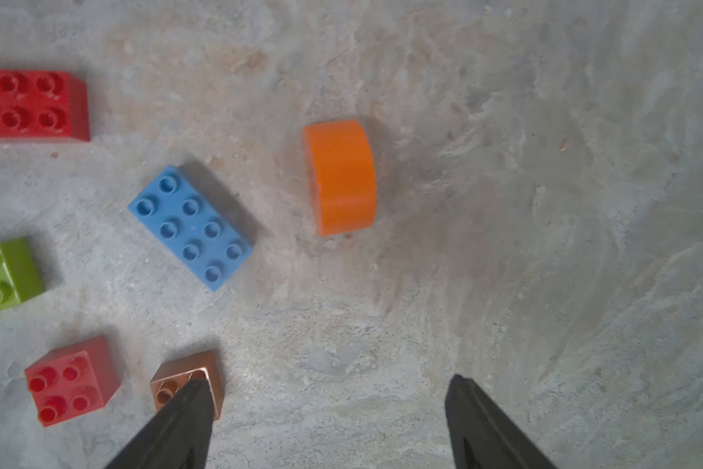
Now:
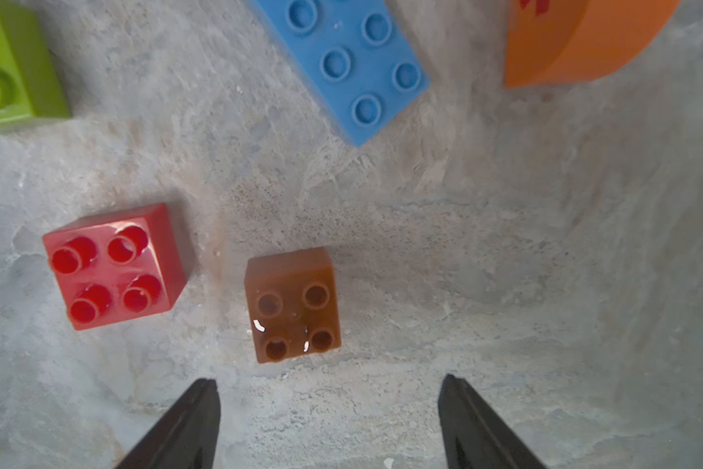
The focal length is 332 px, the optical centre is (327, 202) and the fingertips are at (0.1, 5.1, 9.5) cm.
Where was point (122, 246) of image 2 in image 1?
[72, 370]
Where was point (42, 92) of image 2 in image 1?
[26, 285]
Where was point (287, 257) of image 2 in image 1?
[186, 359]
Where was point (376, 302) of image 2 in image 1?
[253, 383]
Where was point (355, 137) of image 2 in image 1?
[211, 287]
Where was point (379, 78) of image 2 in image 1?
[217, 255]
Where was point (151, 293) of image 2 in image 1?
[90, 397]
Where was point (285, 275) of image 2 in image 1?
[185, 371]
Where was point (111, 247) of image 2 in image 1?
[65, 371]
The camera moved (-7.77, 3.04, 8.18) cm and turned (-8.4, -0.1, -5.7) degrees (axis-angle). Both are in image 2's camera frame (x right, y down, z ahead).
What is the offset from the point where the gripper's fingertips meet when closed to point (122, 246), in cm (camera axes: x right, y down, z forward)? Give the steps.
Match in image 1: (72, 370)
Lens distortion: small
Corrected for the turn = (72, 370) rotated by (8.4, 0.1, 5.7) degrees = (75, 289)
Parallax in x = 75 − 122 = -47 px
Pixels from centre = 75 − 327 = -252 px
Depth = (focal length × move right − pixels from centre × move ahead) ÷ parallax = (332 × (-7.77) − (-252) × 8.18) ÷ (-47) = (-2579.64 − (-2061.36)) ÷ (-47) = -518.28 ÷ (-47) = 11.0 cm
Right of the camera = (x − centre x) × depth ÷ focal length = (122 − 327) × 11.0 ÷ 332 = -6.8 cm
Down from the camera = (y − centre y) × depth ÷ focal length = (246 − 202) × 11.0 ÷ 332 = 1.5 cm
From the fingertips = (right, down, depth) − fingertips = (-6.8, 1.5, 11.0) − (0.1, 5.1, 9.5) = (-6.9, -3.6, 1.5) cm
If I closed now, would that point be between the fingertips? no
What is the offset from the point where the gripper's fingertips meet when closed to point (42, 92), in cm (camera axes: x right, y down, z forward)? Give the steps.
Match in image 1: (26, 285)
Lens distortion: small, but non-square pixels can throw off triangulation
Depth by eye ≈ 10.2 cm
Right of the camera ≈ -8.8 cm
Down from the camera ≈ -3.2 cm
From the fingertips = (right, down, depth) − fingertips = (-8.8, -3.2, 10.2) − (0.1, 5.1, 9.5) = (-8.9, -8.3, 0.7) cm
If I closed now, would that point be between the fingertips? no
